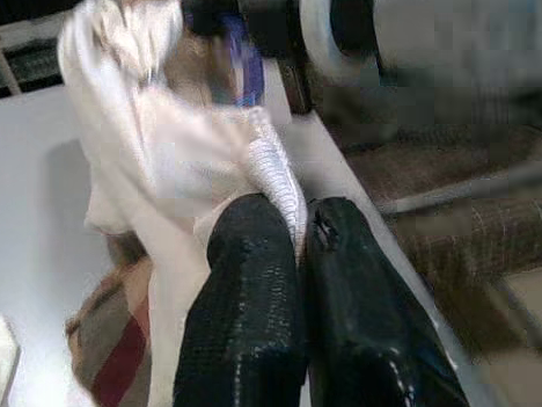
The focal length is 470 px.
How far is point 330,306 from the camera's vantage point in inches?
2.60

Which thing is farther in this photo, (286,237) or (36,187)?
(36,187)

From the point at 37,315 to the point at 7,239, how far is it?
0.363ft

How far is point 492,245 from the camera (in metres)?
0.793

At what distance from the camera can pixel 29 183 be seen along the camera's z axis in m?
0.468

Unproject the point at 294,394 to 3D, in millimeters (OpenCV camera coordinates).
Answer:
(3, 25, 63)

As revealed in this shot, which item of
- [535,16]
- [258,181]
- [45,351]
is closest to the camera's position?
[258,181]

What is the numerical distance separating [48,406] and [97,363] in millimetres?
68

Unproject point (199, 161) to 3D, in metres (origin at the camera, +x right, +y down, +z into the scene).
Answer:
(-0.019, -0.011, 0.122)

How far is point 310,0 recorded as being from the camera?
212 mm

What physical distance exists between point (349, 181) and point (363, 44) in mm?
182

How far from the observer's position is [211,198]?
12.0 centimetres

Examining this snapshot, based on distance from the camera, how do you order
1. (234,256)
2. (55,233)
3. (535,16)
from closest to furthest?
(234,256)
(535,16)
(55,233)

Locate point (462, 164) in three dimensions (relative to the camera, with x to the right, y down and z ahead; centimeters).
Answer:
(34.8, -7.2, 86.9)

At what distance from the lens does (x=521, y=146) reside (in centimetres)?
89.2

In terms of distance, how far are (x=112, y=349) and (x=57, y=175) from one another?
0.306 metres

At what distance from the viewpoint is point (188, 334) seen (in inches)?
2.57

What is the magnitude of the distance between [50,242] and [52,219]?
1.35 inches

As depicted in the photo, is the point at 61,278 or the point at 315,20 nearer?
the point at 315,20

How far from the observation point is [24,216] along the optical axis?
42.0 centimetres

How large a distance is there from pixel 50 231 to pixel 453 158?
72.8cm

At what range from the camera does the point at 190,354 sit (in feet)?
0.205

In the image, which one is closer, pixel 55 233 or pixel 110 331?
pixel 110 331
